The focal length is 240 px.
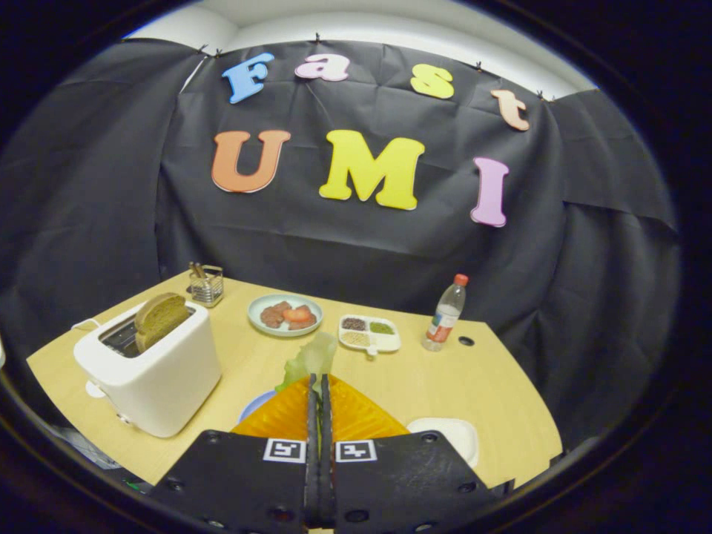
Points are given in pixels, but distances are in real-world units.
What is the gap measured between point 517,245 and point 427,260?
423 millimetres

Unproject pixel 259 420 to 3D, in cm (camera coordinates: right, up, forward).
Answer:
(-4.0, -7.8, 7.7)

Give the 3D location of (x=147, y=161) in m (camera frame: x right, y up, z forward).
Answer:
(-0.806, 0.502, 0.571)

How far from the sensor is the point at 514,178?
2.468 ft

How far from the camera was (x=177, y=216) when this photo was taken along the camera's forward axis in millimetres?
771

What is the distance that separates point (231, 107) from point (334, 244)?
824mm

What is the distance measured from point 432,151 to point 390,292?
0.644 m

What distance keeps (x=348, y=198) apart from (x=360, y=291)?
0.398 metres

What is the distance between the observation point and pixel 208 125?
67.5 centimetres

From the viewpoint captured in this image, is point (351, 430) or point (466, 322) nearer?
point (351, 430)

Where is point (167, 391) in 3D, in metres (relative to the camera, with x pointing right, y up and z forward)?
(-0.219, -0.173, 0.176)

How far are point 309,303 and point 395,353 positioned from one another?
29.1 cm

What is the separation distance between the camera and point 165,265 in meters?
0.808

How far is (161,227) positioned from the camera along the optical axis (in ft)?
2.442

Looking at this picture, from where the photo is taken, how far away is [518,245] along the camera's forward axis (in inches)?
32.75

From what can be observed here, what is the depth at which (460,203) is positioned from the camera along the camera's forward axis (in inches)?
31.90

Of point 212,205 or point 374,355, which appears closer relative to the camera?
point 374,355

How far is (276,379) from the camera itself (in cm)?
38.3

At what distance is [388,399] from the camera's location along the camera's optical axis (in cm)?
38.2

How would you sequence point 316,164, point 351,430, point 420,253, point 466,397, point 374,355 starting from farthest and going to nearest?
point 420,253, point 316,164, point 374,355, point 466,397, point 351,430

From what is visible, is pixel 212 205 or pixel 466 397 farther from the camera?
pixel 212 205

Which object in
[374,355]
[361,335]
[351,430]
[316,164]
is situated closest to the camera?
[351,430]

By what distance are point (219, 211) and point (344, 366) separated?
2.547 feet
